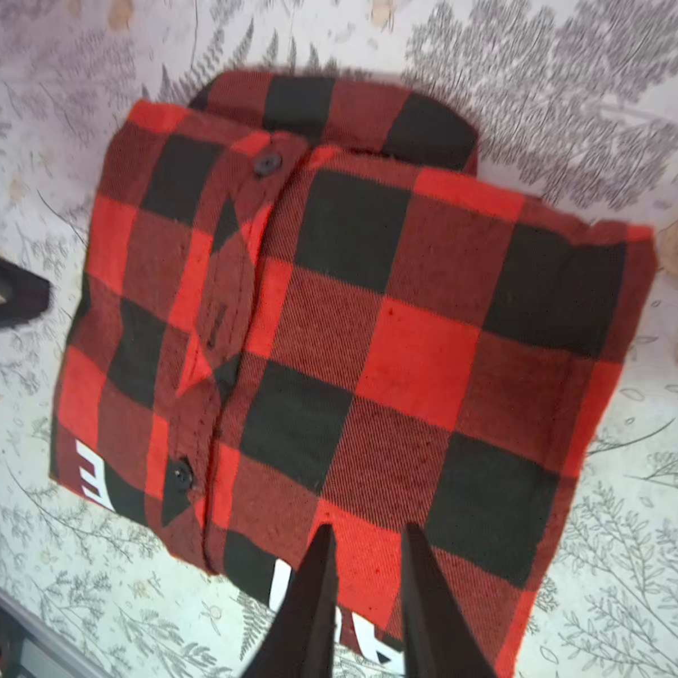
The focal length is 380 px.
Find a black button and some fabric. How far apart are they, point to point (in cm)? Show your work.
Black button: at (270, 161), depth ≈ 15.8 cm
Fabric: at (349, 335), depth ≈ 15.2 cm
Offset across the image ≈ 7.5 cm
Depth offset = 15.8 − 15.2 = 0.6 cm
Total distance = √(offset across the image² + depth offset²) = √(7.5² + 0.6²) = 7.5 cm
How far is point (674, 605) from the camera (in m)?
0.165
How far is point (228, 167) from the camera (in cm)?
16.5
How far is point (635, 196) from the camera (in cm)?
16.4
